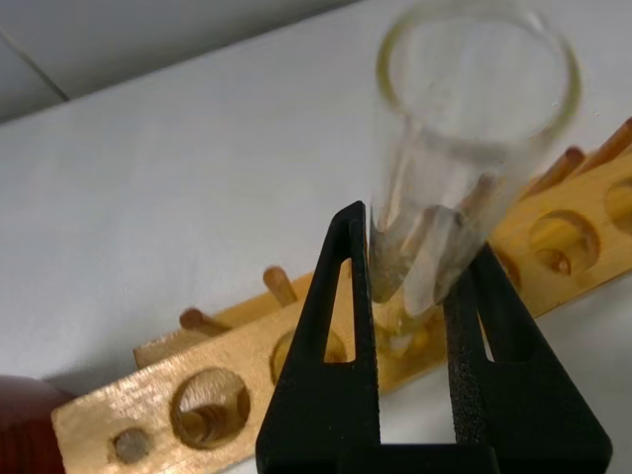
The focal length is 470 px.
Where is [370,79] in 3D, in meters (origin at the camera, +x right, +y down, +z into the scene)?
(0.033, -0.093, 0.272)

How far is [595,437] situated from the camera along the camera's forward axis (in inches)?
2.50

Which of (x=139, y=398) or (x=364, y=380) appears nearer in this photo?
(x=364, y=380)

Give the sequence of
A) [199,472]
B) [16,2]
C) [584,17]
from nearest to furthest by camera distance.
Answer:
[199,472] < [16,2] < [584,17]

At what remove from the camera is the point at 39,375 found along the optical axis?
9.10 inches

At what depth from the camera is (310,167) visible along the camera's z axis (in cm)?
25.6

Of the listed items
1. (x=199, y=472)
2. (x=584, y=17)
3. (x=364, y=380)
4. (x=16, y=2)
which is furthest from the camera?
(x=584, y=17)

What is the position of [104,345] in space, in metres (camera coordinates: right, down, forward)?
(-0.100, 0.052, 0.234)

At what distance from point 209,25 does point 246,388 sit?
0.737 feet

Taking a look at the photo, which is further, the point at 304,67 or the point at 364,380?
the point at 304,67

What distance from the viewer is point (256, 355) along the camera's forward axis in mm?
137

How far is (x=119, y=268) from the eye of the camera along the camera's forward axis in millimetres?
246

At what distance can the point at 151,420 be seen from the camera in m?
0.13

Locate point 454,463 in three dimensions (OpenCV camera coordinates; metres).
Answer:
(0.018, 0.029, 0.059)

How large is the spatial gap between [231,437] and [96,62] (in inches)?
9.21

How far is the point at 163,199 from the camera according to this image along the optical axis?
257mm

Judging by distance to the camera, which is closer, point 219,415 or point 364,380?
point 364,380

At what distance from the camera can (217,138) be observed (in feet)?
0.88

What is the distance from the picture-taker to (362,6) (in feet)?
0.96

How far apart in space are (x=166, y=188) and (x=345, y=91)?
0.11m

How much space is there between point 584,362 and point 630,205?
0.10 m

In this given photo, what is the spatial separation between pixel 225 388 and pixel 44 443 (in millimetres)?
78

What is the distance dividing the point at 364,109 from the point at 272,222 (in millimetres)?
84
